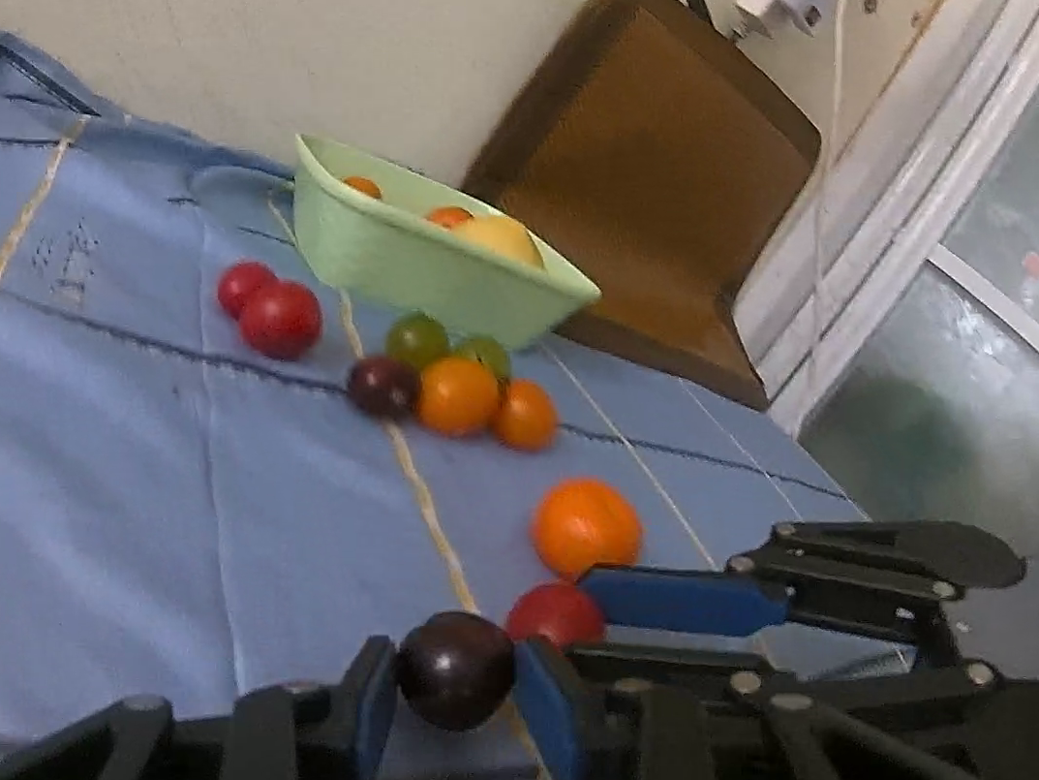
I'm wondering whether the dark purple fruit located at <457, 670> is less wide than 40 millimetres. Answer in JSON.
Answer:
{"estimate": true}
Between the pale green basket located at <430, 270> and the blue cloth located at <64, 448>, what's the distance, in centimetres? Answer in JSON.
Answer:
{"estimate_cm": 21.3}
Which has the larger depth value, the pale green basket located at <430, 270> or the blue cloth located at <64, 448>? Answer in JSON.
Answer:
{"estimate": "pale green basket"}
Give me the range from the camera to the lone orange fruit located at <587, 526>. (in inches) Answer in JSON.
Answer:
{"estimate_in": 9.3}
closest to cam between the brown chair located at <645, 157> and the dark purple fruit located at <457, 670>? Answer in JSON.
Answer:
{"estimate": "dark purple fruit"}
